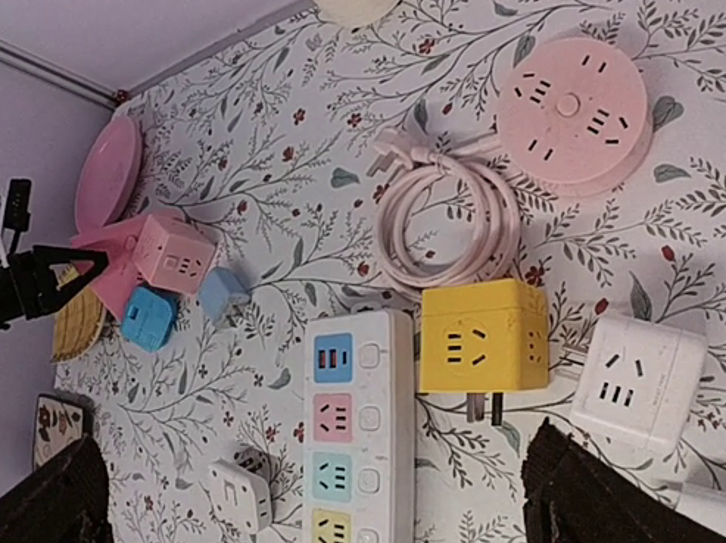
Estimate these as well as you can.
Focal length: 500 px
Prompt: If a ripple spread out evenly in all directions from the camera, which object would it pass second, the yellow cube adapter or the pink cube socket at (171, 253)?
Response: the pink cube socket

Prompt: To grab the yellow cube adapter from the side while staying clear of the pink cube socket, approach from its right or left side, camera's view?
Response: right

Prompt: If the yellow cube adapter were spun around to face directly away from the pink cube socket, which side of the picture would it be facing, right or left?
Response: right

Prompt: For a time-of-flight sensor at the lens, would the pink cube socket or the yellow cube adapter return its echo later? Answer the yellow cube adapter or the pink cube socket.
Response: the pink cube socket

